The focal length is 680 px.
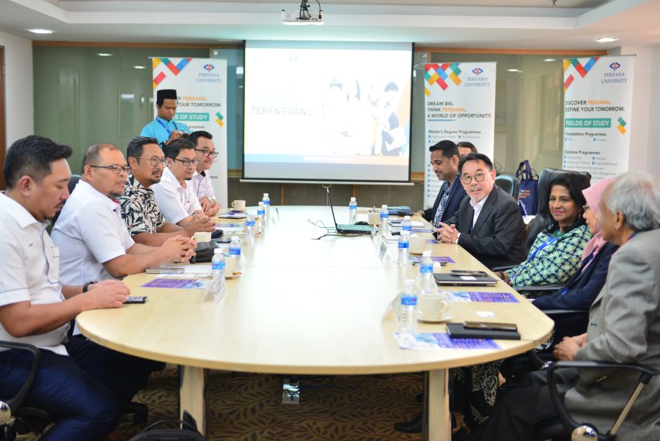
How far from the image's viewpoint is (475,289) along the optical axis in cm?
283

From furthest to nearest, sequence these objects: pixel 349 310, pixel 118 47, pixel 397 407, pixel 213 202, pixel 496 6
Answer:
pixel 118 47
pixel 496 6
pixel 213 202
pixel 397 407
pixel 349 310

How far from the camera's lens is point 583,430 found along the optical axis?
2.02 m

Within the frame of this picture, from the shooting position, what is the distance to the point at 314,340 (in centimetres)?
205

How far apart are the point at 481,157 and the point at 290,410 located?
2.03m

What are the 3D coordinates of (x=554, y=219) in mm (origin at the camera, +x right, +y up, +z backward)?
(1094, 5, -3321)

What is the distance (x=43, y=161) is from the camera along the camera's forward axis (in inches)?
96.1

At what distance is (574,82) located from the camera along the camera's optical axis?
28.4ft

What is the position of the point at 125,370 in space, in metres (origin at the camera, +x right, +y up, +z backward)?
(-0.87, -0.64, -2.93)

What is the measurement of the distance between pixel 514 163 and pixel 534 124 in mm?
630

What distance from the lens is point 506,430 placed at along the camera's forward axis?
2.17m

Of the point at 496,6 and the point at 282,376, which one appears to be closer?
the point at 282,376

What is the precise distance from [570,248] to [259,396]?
1.79 meters

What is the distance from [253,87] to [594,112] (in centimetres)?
437

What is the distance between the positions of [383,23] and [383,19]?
0.04 meters

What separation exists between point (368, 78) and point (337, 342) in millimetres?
7340

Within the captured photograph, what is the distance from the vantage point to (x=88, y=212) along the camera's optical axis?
304 cm

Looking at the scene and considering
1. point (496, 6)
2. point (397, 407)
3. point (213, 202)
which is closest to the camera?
point (397, 407)

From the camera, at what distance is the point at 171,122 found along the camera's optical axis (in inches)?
288

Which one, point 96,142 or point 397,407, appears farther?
point 96,142

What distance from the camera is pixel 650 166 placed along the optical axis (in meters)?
9.10

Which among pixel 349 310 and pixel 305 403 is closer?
pixel 349 310

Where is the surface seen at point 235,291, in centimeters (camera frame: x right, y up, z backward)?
(-38, -28, -273)
